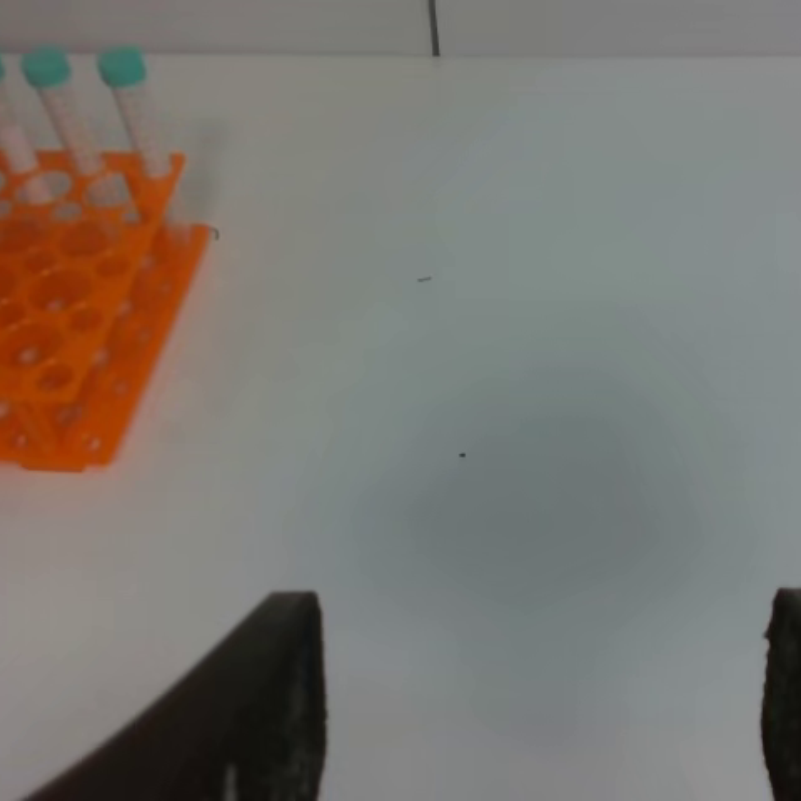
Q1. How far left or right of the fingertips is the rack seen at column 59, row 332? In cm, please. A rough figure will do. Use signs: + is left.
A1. 19

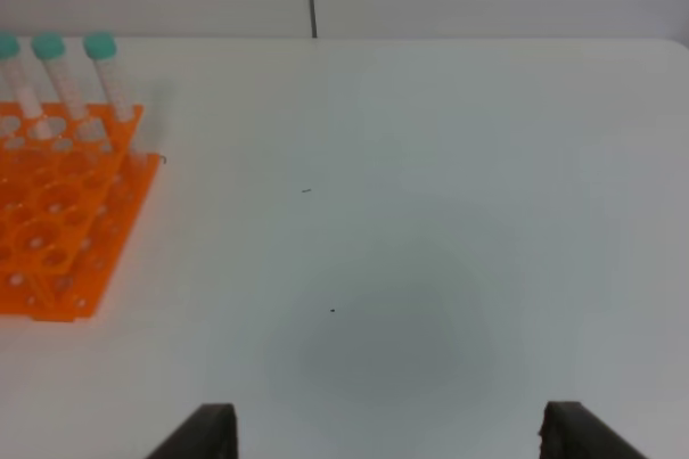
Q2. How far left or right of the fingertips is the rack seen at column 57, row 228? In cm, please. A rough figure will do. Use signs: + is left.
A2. 19

